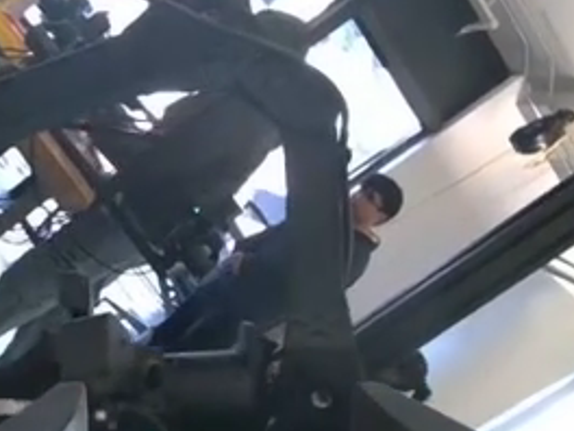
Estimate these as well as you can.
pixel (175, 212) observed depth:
1.893 m.
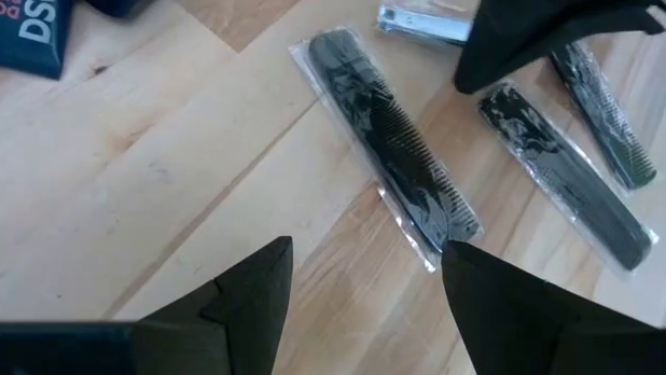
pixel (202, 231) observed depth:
0.143 m.
